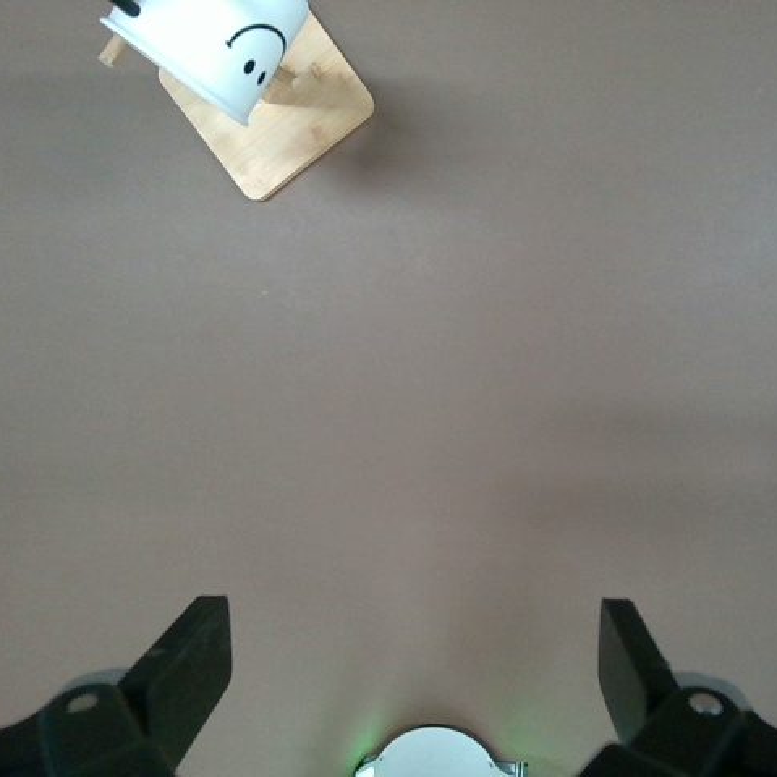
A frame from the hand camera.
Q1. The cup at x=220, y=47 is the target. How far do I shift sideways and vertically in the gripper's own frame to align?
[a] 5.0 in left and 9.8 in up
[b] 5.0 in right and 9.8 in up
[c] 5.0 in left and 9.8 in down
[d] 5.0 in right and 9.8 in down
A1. [a] 5.0 in left and 9.8 in up

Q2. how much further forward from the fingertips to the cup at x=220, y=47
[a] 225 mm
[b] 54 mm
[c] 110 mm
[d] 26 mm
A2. [a] 225 mm

